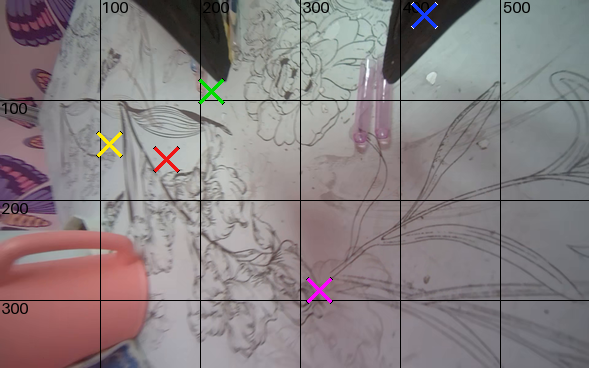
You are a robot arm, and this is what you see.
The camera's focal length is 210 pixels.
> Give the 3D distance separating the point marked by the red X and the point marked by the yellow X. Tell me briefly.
That's roughly 17.1 cm.
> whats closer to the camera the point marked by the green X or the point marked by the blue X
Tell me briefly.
The point marked by the blue X, by the look of it.
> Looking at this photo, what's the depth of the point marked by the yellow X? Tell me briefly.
Looks like 32.8 cm.
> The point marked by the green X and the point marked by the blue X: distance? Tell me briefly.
Just about 20.6 cm.
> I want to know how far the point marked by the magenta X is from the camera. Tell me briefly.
The point marked by the magenta X sits about 13.8 cm away.
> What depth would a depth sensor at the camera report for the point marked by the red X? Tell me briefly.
The camera is 24.4 cm from the point marked by the red X.
